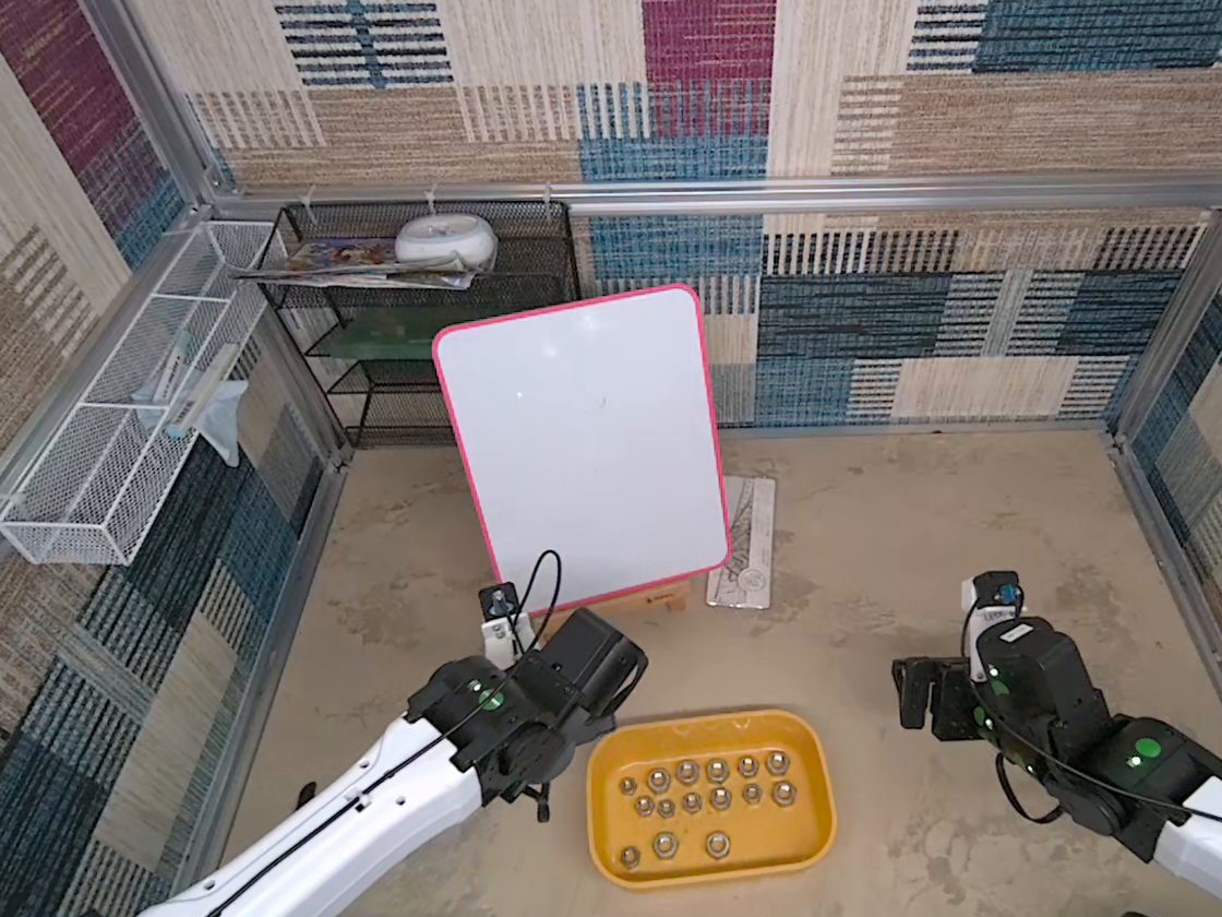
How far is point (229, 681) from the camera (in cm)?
99.4
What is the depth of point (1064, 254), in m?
1.058
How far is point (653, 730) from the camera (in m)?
0.915
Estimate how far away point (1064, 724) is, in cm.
58.5
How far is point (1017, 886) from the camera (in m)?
0.833
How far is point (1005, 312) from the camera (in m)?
1.123
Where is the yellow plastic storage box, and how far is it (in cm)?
(719, 796), 87.8 cm
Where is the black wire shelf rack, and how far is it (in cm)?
(366, 289), 81.6 cm
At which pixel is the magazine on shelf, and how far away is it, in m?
(321, 264), 0.925 m
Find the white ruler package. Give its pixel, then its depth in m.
(743, 580), 1.056 m
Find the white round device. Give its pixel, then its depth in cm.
(459, 240), 90.1 cm
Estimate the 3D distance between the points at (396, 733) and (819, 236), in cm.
78.1
